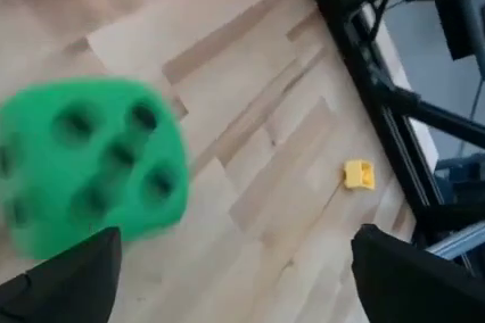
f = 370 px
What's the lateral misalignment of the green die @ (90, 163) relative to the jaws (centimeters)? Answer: 5.7 cm left or so.
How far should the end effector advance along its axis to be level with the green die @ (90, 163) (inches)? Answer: Still 2.0 in.
